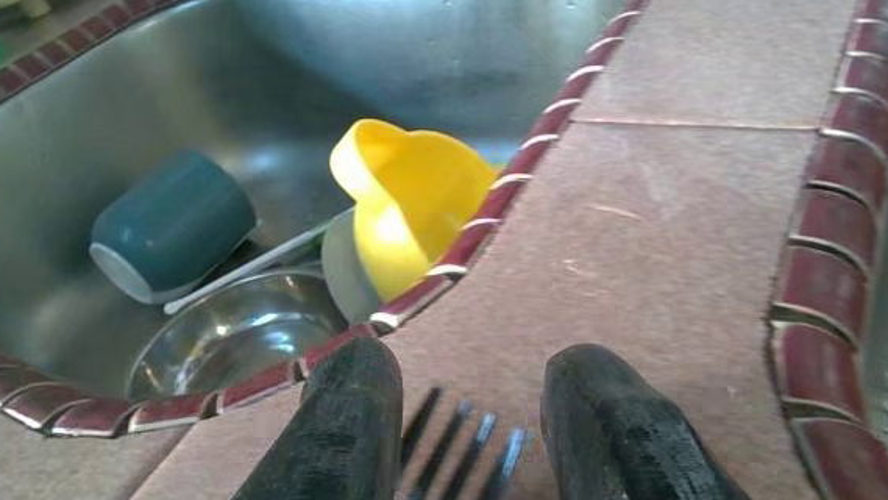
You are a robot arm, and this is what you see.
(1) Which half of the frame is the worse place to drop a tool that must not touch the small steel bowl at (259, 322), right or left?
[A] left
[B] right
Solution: [A] left
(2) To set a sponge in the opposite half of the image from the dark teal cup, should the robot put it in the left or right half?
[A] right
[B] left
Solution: [A] right
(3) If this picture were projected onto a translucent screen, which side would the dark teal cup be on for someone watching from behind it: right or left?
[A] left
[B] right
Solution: [B] right
